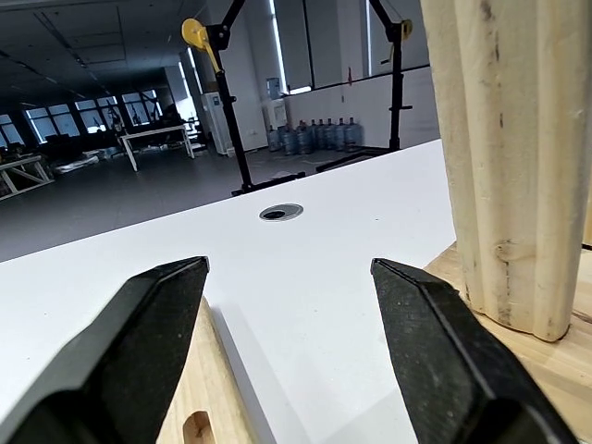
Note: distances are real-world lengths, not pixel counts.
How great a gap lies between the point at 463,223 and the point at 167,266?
13.8 cm

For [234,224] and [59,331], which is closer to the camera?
[59,331]

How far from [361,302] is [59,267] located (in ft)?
1.10

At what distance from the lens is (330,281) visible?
220mm

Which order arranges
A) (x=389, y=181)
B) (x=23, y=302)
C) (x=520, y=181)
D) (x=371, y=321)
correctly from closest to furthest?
(x=520, y=181) < (x=371, y=321) < (x=23, y=302) < (x=389, y=181)

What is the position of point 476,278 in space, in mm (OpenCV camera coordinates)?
(97, 19, 150)

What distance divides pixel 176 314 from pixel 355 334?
12.3cm

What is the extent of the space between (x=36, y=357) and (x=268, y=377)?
0.562 feet

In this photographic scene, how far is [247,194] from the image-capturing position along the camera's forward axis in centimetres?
46.0

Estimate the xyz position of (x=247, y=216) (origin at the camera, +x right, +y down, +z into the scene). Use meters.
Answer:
(-0.065, -0.034, 0.372)

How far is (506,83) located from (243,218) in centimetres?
30.4

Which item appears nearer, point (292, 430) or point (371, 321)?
point (292, 430)

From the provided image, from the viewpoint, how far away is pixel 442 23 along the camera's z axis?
106 mm

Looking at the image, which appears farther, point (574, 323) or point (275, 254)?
point (275, 254)

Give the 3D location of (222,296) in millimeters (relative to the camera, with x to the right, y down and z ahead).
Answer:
(-59, 43, 224)

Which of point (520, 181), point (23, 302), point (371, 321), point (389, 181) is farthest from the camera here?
point (389, 181)

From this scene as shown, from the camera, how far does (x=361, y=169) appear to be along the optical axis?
1.606ft

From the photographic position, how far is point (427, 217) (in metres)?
0.29

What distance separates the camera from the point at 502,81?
0.332 ft

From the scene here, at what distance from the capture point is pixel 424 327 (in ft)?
0.21

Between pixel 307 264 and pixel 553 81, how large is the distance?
7.36 inches

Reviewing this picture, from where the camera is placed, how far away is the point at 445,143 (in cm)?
13.2

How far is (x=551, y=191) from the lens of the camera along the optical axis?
0.11 metres
